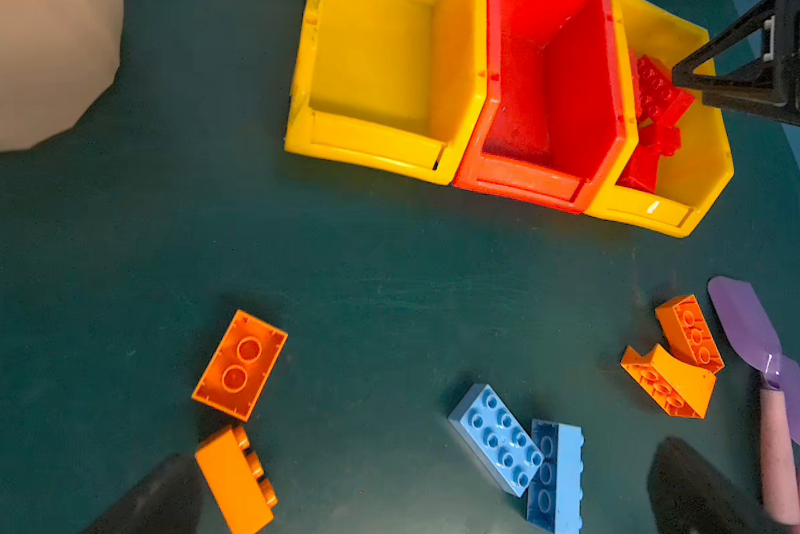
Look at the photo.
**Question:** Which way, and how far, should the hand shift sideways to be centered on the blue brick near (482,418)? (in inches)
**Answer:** The sideways correction needed to align the end effector with the blue brick near (482,418) is 2 inches right.

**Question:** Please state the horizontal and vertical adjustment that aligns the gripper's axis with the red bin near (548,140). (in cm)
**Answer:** To line the gripper up with the red bin near (548,140) in its own frame, it should move 13 centimeters right and 4 centimeters down.

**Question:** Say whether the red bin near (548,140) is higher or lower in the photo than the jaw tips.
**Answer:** The red bin near (548,140) is higher in the photo.

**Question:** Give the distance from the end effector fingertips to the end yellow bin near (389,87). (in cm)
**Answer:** The separation between the fingertips and the end yellow bin near (389,87) measures 30 centimeters.

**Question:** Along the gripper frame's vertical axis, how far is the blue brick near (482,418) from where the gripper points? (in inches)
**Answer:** In the gripper frame, the vertical correction needed to align with the blue brick near (482,418) is 6 inches down.

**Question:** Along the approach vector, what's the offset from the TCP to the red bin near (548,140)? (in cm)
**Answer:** The forward offset of the red bin near (548,140) from the gripper's fingertips along the gripper's axis is 32 centimeters.

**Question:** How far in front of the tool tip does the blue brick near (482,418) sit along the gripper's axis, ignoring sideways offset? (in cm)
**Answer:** The fingertips would draw even with the blue brick near (482,418) after a forward move of 14 centimeters.

